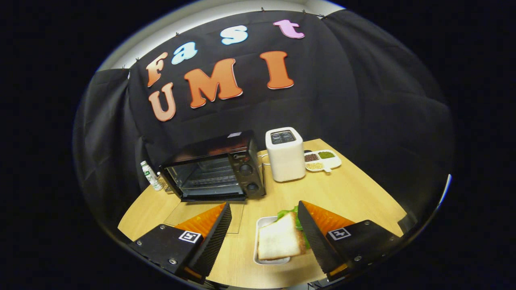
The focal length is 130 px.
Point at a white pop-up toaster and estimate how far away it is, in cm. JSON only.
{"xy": [285, 154], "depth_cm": 39.3}
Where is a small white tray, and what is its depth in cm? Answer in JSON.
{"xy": [265, 221], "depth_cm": 26.3}
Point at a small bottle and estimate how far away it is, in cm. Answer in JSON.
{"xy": [150, 175], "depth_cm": 46.6}
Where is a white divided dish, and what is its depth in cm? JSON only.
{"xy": [323, 160], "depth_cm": 46.6}
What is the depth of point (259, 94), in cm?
67.4
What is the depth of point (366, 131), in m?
0.714
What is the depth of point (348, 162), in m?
0.429
